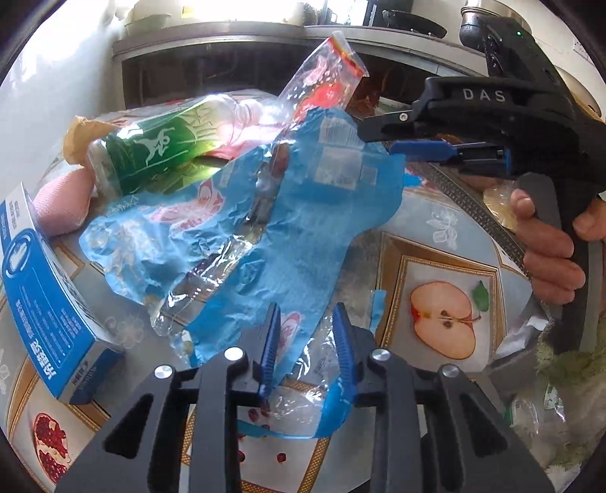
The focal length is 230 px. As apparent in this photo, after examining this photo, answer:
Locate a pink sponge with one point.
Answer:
(64, 205)

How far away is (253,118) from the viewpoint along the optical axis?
25.8 cm

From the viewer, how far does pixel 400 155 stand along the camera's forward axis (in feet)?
0.413

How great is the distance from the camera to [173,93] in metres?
1.042

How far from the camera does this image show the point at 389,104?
2.451ft

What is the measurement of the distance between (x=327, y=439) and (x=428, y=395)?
0.186ft

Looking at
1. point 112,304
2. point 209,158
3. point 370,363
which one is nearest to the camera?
point 370,363

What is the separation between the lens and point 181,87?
1.037 metres

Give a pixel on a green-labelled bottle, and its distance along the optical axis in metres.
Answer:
(152, 152), 0.159 metres

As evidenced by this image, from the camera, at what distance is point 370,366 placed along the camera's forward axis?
0.073 meters

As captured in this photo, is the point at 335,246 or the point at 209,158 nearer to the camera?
the point at 335,246

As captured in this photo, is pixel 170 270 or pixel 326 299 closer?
pixel 170 270

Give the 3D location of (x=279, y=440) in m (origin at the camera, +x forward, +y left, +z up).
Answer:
(0.083, 0.011, -0.086)

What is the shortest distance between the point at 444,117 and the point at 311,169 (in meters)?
0.090

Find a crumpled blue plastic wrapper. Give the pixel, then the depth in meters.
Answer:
(265, 228), 0.158 meters

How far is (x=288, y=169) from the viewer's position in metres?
0.150

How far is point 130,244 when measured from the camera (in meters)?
0.111

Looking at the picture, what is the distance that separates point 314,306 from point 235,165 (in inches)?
4.87

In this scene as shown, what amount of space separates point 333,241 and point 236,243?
6.2 centimetres

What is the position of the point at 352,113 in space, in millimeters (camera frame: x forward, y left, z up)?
(866, -216, 617)
